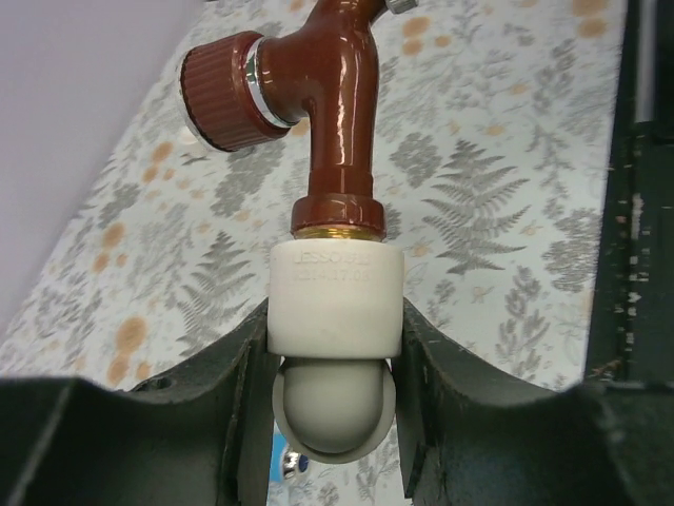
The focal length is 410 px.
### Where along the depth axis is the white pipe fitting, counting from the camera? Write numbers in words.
Ten centimetres

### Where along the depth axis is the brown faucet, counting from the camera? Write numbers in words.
Thirteen centimetres

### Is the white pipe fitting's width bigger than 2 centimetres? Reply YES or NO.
YES

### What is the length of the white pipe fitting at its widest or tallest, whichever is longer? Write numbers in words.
Six centimetres

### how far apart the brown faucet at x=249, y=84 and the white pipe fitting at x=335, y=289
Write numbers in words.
Eight centimetres

